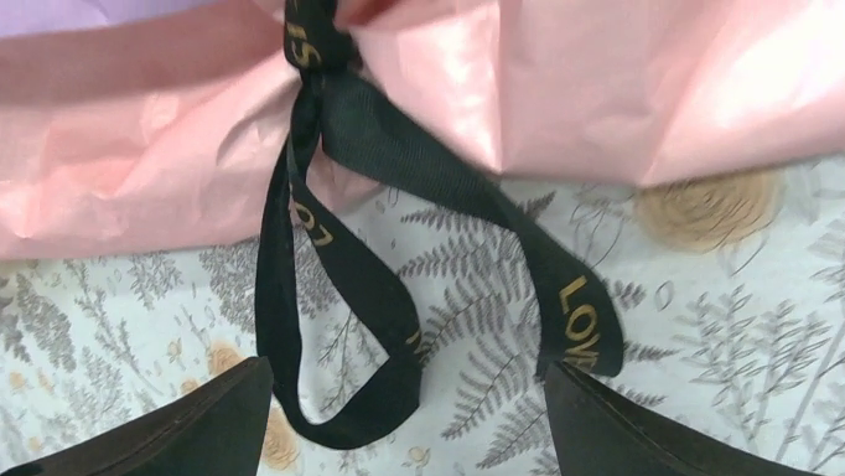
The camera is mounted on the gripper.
Query: Someone wants to drag the black ribbon at <378, 143> to the pink paper at <86, 141>. Do they drag it right or left in the picture?
Result: left
Query: Will moving the gripper forward by 100 millimetres undershoot the black ribbon at <378, 143> at the fingertips? (yes/no)
Result: no
